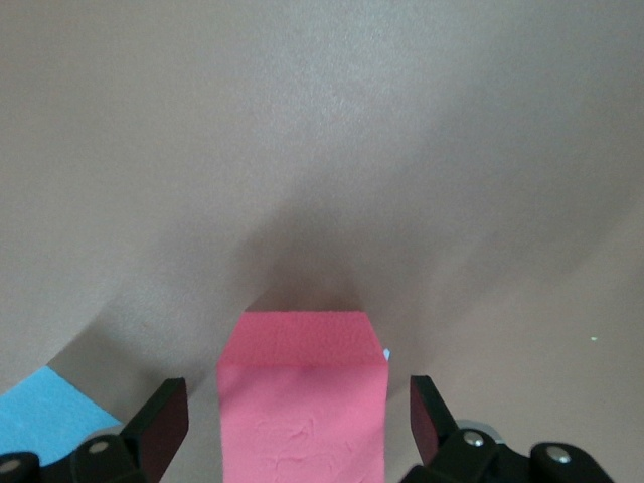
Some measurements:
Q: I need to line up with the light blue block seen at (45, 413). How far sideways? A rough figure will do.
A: Left 4 inches
